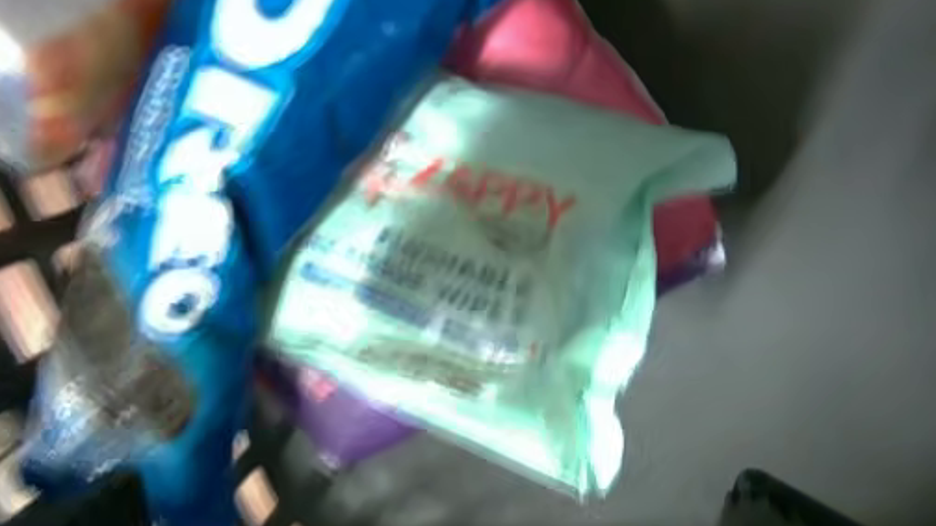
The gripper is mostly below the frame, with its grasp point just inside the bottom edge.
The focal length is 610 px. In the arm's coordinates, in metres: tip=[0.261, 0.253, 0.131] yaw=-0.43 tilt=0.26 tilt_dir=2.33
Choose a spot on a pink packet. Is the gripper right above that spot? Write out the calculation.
Pink packet: at (550, 51)
Where the gripper would land: (458, 418)
Offset right in the picture ~ 0.012 m
Offset up in the picture ~ 0.068 m
Picture right, in the arm's axes = (cos(yaw), sin(yaw)) = (cos(-0.43), sin(-0.43)) = (0.909, -0.417)
Picture up, in the arm's axes = (-sin(yaw), cos(yaw)) = (0.417, 0.909)
Move = offset right * picture right + offset up * picture up = 0.012 * (0.909, -0.417) + 0.068 * (0.417, 0.909) = (0.039, 0.057) m
New position = tip + move = (0.261, 0.253) + (0.039, 0.057) = (0.300, 0.310) m
Length of the move = sqrt(0.039**2 + 0.057**2) = 0.069 m
Lined up (within 0.02 m)? 0.069 >= 0.02, so no
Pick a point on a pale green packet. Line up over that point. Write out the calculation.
Pale green packet: at (504, 289)
Where the gripper would land: (458, 418)
Offset right in the picture ~ 0.008 m
Offset up in the picture ~ 0.027 m
Picture right, in the arm's axes = (cos(yaw), sin(yaw)) = (cos(-0.43), sin(-0.43)) = (0.909, -0.417)
Picture up, in the arm's axes = (-sin(yaw), cos(yaw)) = (0.417, 0.909)
Move = offset right * picture right + offset up * picture up = 0.008 * (0.909, -0.417) + 0.027 * (0.417, 0.909) = (0.019, 0.021) m
New position = tip + move = (0.261, 0.253) + (0.019, 0.021) = (0.280, 0.274) m
Length of the move = sqrt(0.019**2 + 0.021**2) = 0.028 m
Lined up to begin with (within 0.02 m)? 0.028 >= 0.02, so no
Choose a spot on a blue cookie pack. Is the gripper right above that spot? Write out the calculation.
Blue cookie pack: at (205, 233)
Where the gripper would land: (458, 418)
Offset right in the picture ~ -0.045 m
Offset up in the picture ~ 0.036 m
Picture right, in the arm's axes = (cos(yaw), sin(yaw)) = (cos(-0.43), sin(-0.43)) = (0.909, -0.417)
Picture up, in the arm's axes = (-sin(yaw), cos(yaw)) = (0.417, 0.909)
Move = offset right * picture right + offset up * picture up = -0.045 * (0.909, -0.417) + 0.036 * (0.417, 0.909) = (-0.026, 0.051) m
New position = tip + move = (0.261, 0.253) + (-0.026, 0.051) = (0.235, 0.304) m
Length of the move = sqrt((-0.026)**2 + 0.051**2) = 0.057 m
Lined up (within 0.02 m)? 0.057 >= 0.02, so no
